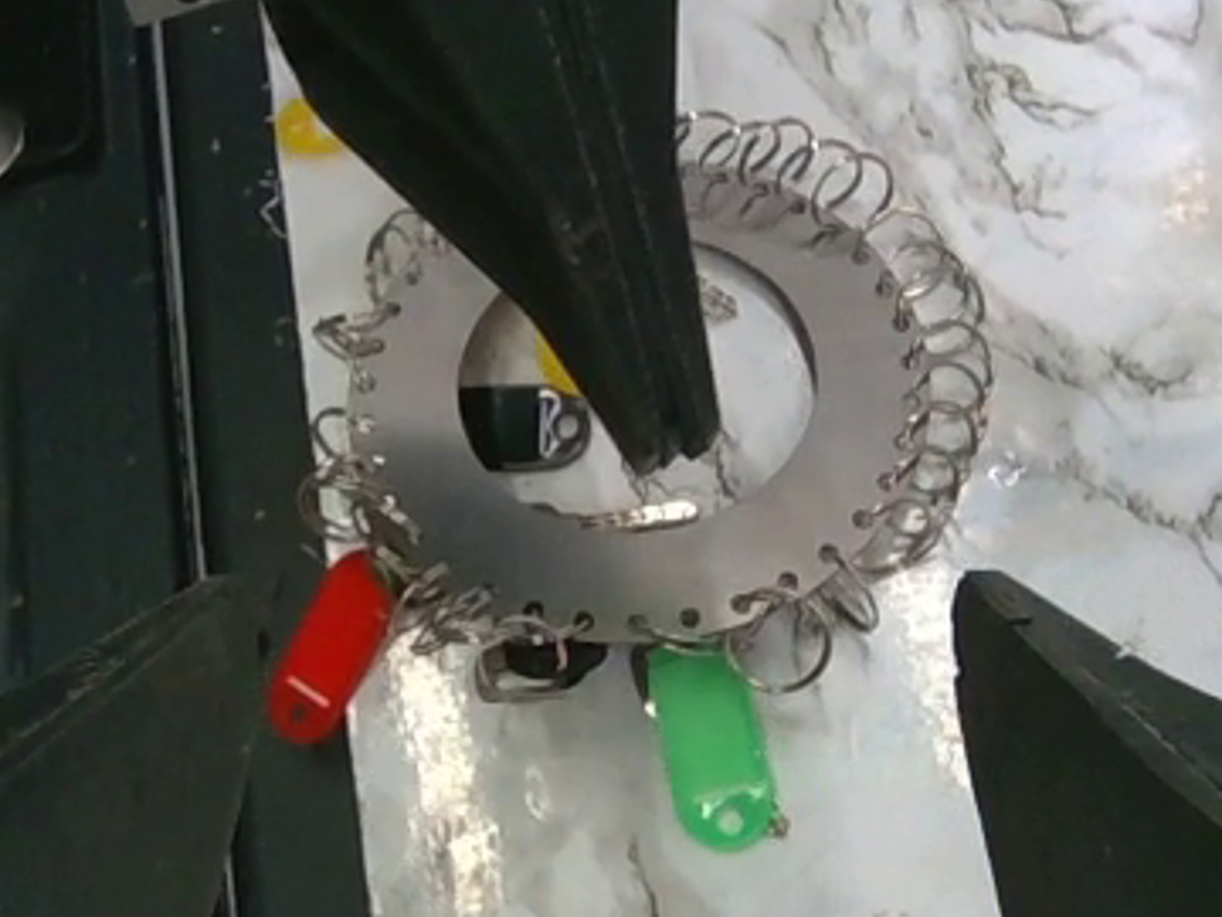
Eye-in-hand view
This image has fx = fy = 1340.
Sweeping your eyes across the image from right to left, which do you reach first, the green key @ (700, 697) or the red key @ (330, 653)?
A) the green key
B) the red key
A)
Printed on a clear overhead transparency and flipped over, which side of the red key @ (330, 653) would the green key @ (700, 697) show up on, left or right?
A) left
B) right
A)
